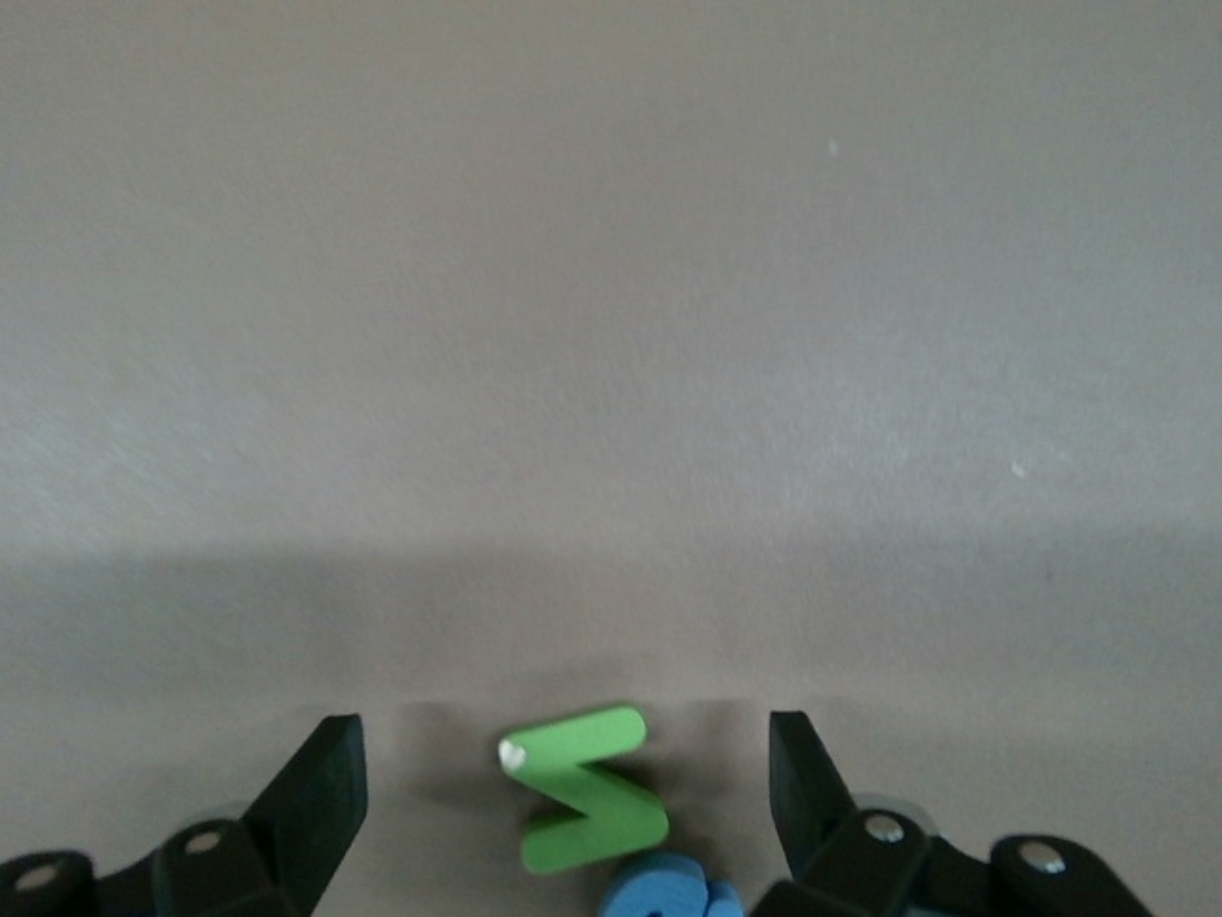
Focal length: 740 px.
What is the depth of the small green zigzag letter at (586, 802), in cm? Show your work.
True span: about 3.0 cm
Edge pixels: (566, 718), (600, 860)
Span in the image = sqrt((600 - 566)^2 + (860 - 718)^2) = 146 px
Distance from the camera = focal length * true span / span in the image = 740 * 3.0 / 146 = 15.2 cm
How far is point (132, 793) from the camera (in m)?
0.162
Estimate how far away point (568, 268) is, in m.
0.175
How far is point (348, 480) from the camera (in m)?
0.169
